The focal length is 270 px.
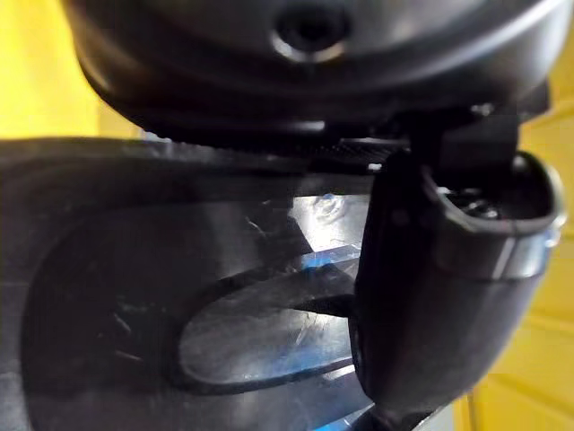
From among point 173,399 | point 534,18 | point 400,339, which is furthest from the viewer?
point 173,399

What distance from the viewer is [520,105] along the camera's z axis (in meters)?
0.040

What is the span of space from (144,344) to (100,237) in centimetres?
3.5

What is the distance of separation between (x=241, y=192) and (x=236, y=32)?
1.65 inches

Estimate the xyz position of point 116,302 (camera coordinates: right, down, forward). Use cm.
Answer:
(-4.8, 1.9, 7.0)

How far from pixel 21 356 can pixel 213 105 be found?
0.240 ft

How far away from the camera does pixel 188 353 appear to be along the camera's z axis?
100 millimetres

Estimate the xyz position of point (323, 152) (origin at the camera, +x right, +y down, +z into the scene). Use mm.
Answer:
(6, -18, 62)

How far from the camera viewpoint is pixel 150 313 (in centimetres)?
8.9

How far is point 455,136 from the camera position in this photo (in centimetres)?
4.5

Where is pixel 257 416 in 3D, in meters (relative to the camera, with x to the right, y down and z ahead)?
(-0.018, 0.084, 0.121)

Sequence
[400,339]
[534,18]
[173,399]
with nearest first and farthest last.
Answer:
1. [534,18]
2. [400,339]
3. [173,399]

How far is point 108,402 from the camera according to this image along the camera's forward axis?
83 millimetres

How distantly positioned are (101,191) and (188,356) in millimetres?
68

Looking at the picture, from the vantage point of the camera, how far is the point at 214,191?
0.072 metres

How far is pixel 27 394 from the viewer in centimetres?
6.3

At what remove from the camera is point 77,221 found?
0.062 metres

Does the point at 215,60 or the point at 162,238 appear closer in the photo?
the point at 215,60

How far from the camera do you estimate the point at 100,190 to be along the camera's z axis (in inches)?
2.39

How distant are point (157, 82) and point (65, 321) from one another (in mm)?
62

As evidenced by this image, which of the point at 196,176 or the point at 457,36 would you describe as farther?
the point at 196,176

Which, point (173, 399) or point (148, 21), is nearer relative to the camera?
point (148, 21)
